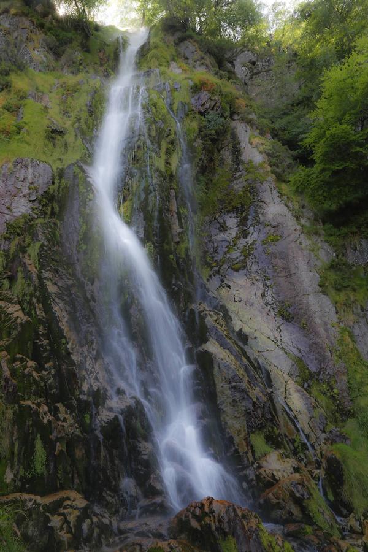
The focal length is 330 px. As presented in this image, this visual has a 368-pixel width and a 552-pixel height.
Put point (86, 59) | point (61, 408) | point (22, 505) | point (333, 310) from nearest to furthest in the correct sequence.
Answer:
point (22, 505) < point (61, 408) < point (333, 310) < point (86, 59)

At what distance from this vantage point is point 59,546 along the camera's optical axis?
4.77 metres

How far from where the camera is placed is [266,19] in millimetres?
27016

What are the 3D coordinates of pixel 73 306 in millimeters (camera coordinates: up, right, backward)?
(-721, -2563, -7770)

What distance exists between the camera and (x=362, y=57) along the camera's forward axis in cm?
1209

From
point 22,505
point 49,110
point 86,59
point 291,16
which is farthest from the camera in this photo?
point 291,16

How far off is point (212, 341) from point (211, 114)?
11.6 m

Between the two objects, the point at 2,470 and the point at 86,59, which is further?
the point at 86,59

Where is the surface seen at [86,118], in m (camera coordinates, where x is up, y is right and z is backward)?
(6.46, -3.99, -13.70)

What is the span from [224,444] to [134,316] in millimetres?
3817

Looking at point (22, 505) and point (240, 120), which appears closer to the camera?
point (22, 505)

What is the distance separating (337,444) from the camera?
337 inches

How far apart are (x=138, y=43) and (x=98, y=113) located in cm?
1512

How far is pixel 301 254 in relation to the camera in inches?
464

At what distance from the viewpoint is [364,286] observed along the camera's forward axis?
36.2 feet

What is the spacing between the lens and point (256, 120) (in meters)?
16.2

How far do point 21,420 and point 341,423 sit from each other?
8165 millimetres

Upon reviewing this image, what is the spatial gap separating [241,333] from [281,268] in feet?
9.44

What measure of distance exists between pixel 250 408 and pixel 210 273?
561cm

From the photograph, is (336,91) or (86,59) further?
(86,59)

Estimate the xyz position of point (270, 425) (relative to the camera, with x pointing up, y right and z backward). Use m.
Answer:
(-3.66, 2.13, -8.17)

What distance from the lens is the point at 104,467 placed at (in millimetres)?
6324

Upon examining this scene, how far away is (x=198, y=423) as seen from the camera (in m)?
7.93
